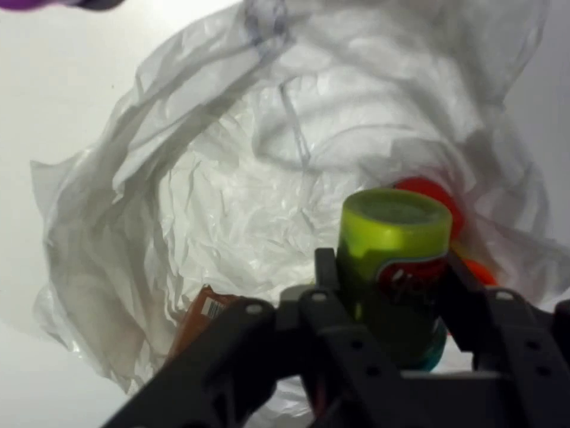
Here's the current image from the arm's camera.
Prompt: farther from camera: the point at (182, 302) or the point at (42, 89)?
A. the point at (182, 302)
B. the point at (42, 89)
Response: A.

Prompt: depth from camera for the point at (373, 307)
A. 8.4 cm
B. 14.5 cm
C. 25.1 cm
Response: B.

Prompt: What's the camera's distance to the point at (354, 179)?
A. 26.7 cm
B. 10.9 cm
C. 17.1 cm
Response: A.

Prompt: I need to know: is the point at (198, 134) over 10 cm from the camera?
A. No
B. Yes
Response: B.

